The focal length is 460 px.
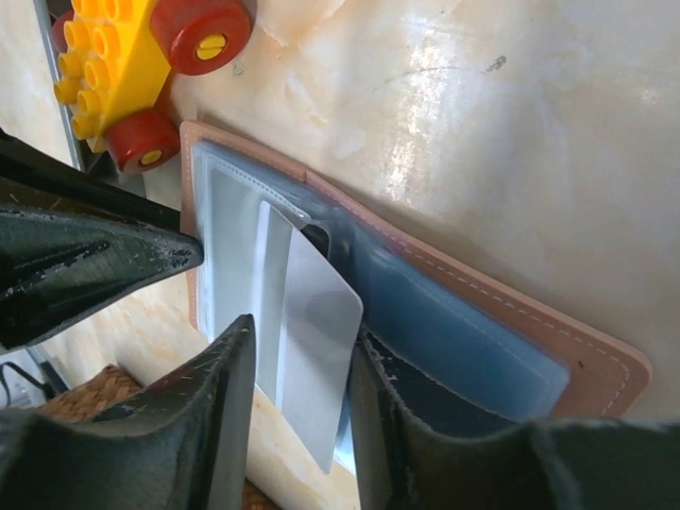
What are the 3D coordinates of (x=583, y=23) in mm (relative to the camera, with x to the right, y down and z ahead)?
(44, -42, 85)

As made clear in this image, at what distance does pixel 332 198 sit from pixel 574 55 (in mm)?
71

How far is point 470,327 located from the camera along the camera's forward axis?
11.6 centimetres

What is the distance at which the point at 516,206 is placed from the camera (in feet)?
0.343

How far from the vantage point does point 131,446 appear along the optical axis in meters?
0.044

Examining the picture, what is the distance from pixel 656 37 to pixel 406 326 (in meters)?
0.083

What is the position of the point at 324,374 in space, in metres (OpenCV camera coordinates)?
(-0.005, 0.038, 0.147)

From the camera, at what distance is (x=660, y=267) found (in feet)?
0.297

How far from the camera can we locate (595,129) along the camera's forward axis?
0.294 ft

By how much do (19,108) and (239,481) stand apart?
1.075 feet

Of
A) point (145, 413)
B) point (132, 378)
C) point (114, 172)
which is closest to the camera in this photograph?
point (145, 413)

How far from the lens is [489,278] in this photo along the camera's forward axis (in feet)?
0.377

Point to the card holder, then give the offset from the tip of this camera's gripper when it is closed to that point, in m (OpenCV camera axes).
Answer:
(459, 318), offset (0.043, -0.006, -0.031)

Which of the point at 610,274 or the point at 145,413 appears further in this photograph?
the point at 610,274

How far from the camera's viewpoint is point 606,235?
0.095 metres

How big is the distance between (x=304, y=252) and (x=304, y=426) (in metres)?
0.068

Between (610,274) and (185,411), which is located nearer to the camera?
(185,411)

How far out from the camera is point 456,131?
0.108 meters

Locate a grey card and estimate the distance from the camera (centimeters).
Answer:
(313,318), 14.2 centimeters
